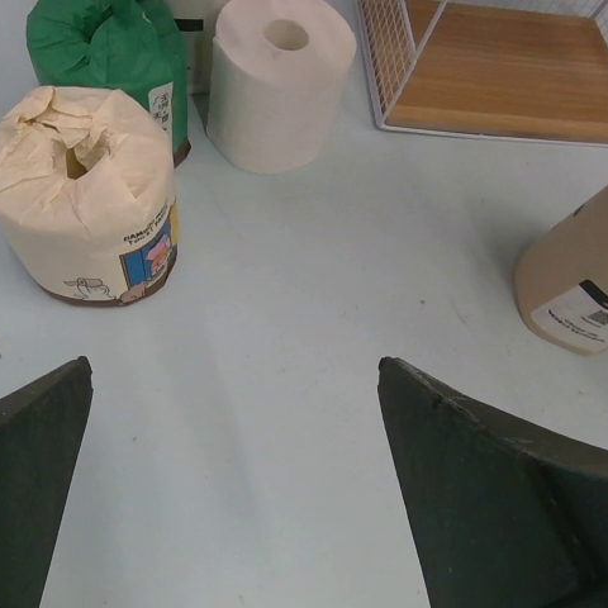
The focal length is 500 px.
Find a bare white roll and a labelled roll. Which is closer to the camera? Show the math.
Bare white roll: at (283, 53), depth ≈ 36.8 cm
Labelled roll: at (103, 165), depth ≈ 27.9 cm
Compare the depths: 27.9 < 36.8
Closer: labelled roll
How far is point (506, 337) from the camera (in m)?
0.411
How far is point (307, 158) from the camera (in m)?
0.451
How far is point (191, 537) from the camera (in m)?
0.322
